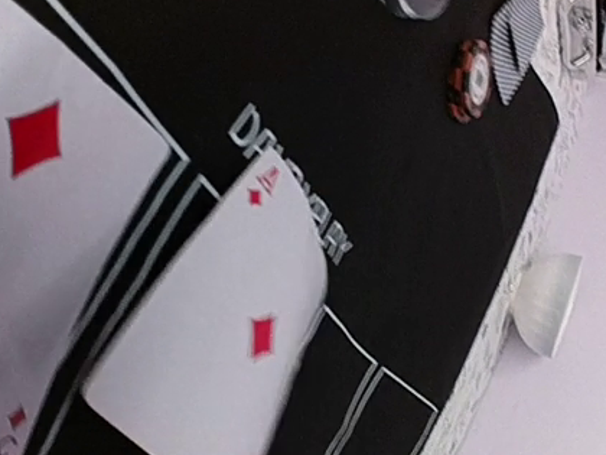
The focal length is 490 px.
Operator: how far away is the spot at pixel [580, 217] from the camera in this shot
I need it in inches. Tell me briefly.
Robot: Looks like 23.3 inches.
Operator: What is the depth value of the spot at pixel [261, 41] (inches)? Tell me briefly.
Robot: Close to 4.8 inches.
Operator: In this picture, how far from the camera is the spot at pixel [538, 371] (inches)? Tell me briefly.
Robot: Approximately 20.1 inches.
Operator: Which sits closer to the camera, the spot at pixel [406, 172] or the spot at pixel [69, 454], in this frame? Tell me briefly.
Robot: The nearer one is the spot at pixel [69, 454].
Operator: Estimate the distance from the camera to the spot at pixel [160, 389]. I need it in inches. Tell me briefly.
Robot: Approximately 4.4 inches.
